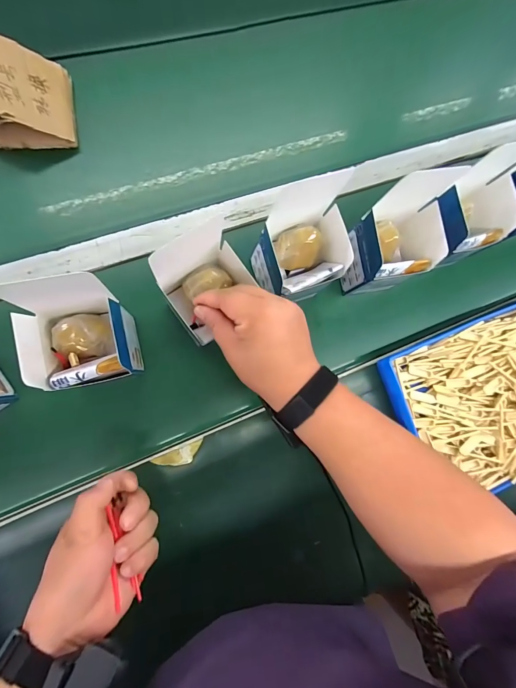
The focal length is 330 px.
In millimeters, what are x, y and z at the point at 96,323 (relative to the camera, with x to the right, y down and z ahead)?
(-175, -22, 356)

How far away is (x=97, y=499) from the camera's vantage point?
0.299m

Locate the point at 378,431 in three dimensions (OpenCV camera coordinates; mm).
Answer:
(103, 75, 281)

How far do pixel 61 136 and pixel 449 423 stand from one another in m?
0.654

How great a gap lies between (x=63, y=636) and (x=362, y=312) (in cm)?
65.6

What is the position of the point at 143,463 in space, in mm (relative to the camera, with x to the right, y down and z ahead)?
(-147, 154, 421)

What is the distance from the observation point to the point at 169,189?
471 millimetres

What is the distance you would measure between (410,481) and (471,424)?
0.276 metres

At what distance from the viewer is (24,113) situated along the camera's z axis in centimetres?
38.7

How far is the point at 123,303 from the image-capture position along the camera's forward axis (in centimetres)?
42.2

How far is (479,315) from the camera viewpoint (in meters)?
0.508

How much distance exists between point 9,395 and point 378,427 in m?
0.417

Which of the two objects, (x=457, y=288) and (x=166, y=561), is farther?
(x=457, y=288)

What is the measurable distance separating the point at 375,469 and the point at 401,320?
1.658 ft

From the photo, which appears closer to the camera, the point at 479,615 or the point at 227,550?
the point at 479,615

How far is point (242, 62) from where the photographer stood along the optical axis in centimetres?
108.4

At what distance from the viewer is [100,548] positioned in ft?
0.933

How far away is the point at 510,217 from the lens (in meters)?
0.426

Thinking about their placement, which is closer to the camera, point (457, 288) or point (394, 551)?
point (394, 551)

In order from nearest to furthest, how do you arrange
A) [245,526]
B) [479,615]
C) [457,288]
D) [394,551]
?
[479,615]
[394,551]
[245,526]
[457,288]

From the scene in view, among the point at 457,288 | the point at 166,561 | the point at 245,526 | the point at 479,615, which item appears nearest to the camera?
the point at 479,615

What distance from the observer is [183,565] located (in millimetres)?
403

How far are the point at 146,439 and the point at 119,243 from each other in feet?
0.894
